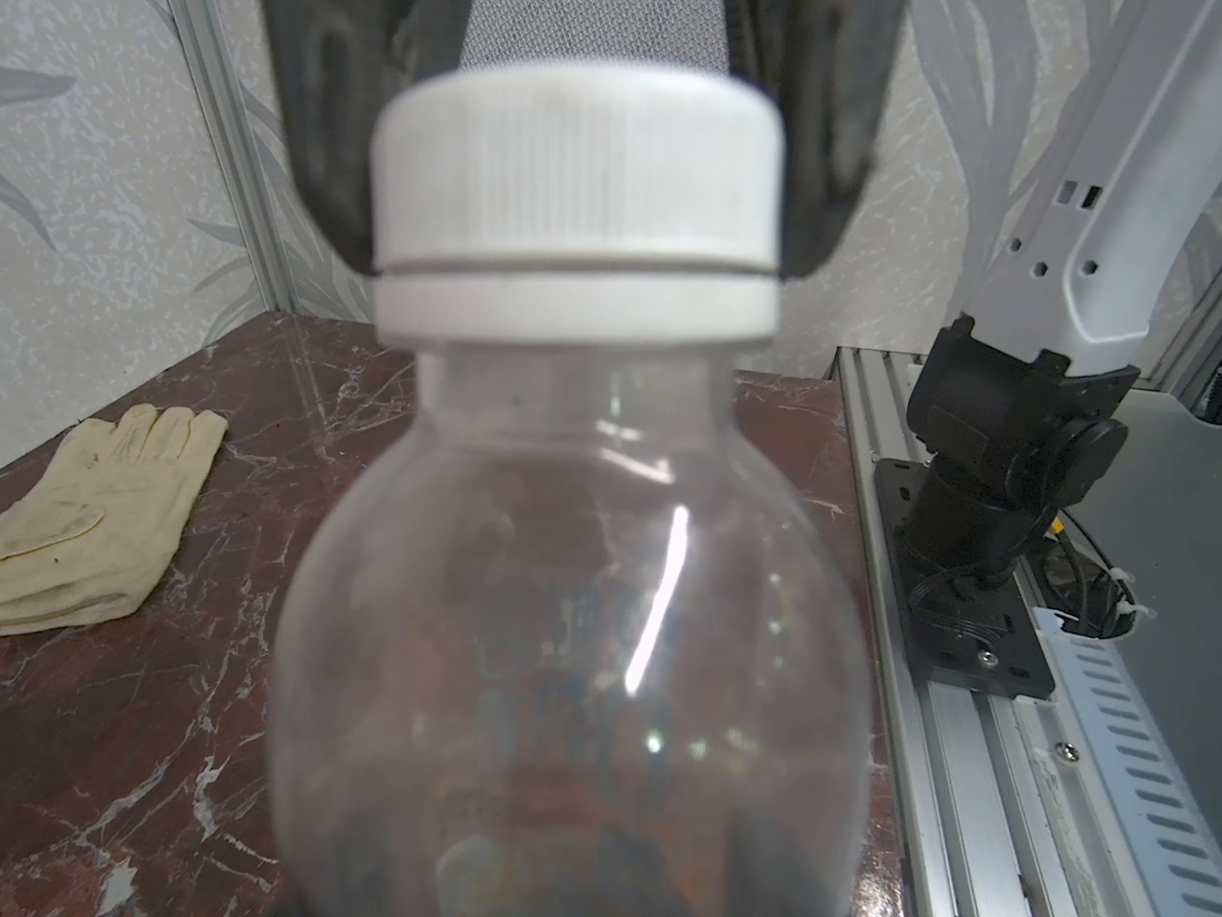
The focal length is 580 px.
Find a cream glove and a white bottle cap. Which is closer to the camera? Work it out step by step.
Cream glove: at (80, 524), depth ≈ 43.5 cm
White bottle cap: at (577, 205), depth ≈ 4.6 cm
Compare the depths: 4.6 < 43.5
Answer: white bottle cap
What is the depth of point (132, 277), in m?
0.628
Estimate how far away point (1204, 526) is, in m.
0.423
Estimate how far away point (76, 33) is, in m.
0.545
